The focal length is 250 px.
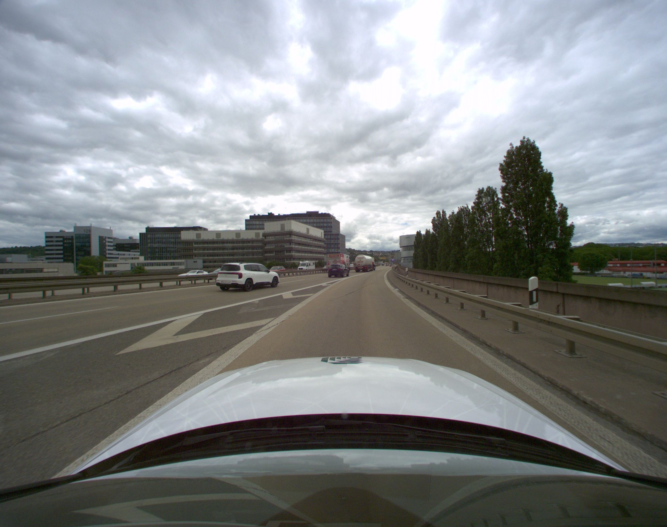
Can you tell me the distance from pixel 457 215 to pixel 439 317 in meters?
43.3

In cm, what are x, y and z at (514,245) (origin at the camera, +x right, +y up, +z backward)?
(1794, 169, -2543)

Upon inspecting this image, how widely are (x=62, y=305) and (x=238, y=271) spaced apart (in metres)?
6.74

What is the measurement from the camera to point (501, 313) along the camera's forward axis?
516cm

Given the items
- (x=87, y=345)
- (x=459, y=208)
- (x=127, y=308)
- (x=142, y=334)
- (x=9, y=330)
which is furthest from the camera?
(x=459, y=208)

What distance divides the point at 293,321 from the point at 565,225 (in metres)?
28.7

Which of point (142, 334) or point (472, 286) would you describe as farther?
point (472, 286)

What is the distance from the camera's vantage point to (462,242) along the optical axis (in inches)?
1753

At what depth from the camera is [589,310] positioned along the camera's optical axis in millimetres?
4682

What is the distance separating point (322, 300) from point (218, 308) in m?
4.00

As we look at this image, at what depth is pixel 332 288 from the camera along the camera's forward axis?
16.0 meters

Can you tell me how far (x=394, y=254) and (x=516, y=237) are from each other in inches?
1012

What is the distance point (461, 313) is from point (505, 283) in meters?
24.8

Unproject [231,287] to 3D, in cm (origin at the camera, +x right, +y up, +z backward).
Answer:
(-567, -135, -1323)

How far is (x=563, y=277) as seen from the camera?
2431cm

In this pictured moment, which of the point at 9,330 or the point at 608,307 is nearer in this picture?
the point at 608,307

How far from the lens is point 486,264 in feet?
113

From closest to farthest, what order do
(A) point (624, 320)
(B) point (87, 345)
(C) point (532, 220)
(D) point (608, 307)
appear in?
(A) point (624, 320)
(D) point (608, 307)
(B) point (87, 345)
(C) point (532, 220)

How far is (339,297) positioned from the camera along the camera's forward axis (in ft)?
38.9

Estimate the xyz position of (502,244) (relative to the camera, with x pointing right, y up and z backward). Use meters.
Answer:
(17.31, 1.80, -26.33)

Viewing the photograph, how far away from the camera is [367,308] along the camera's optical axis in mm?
8841

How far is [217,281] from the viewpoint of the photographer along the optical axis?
42.3ft

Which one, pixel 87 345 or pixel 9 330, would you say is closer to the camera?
pixel 87 345
